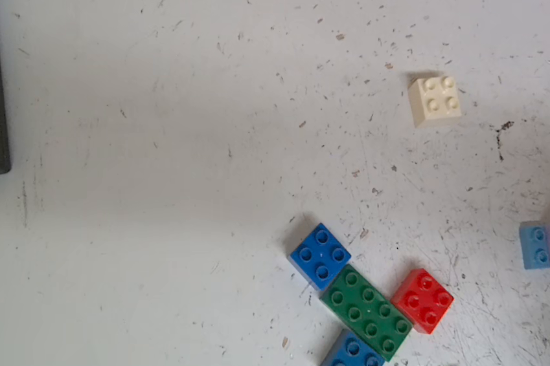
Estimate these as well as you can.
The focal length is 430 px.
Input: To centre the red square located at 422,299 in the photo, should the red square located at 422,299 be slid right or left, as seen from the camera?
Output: left
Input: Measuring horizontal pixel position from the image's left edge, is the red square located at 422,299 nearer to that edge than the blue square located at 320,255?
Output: no
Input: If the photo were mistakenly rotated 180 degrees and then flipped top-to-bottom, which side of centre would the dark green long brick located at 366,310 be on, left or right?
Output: left
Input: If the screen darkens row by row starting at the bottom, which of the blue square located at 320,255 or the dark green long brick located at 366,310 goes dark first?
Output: the dark green long brick
